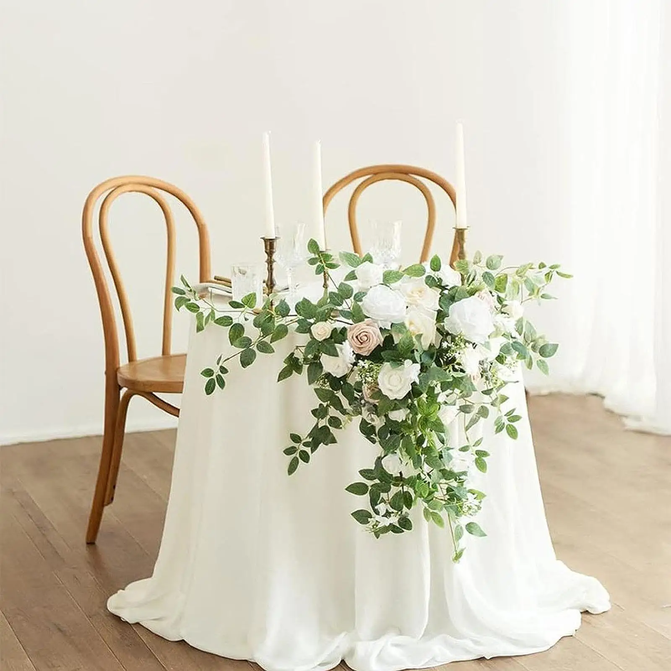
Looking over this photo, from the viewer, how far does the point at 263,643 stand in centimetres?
233

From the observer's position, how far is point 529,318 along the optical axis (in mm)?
4605

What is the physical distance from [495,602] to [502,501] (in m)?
0.22

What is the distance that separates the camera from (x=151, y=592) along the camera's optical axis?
2604mm

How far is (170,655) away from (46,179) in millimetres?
2062

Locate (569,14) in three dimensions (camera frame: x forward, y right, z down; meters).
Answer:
(4.43, 0.92, -1.25)

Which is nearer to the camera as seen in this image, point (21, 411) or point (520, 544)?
point (520, 544)

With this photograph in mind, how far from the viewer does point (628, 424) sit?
4.12m

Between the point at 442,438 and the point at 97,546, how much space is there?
48.0 inches

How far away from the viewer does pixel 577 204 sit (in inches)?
180

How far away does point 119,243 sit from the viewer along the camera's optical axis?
406cm

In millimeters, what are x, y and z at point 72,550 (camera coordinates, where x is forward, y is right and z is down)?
(3027, -702, 572)

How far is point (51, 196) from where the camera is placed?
395cm

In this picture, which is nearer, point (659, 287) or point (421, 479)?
point (421, 479)

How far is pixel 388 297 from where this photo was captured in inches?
86.2

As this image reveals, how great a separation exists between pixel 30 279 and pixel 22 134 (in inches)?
19.7

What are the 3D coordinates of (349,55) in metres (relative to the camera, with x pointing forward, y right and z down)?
(4.25, 0.05, -1.05)

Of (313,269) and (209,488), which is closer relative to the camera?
(209,488)

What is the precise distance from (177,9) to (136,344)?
3.98 ft

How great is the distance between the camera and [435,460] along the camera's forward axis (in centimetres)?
224

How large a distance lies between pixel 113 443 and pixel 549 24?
2508 millimetres
